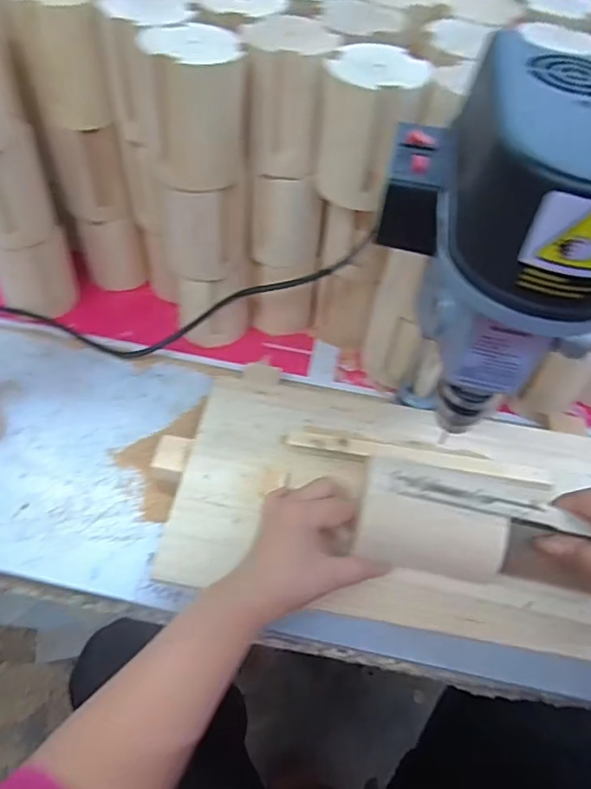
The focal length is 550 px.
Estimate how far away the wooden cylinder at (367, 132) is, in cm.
44.7
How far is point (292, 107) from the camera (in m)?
0.438
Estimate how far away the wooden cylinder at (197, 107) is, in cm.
44.6
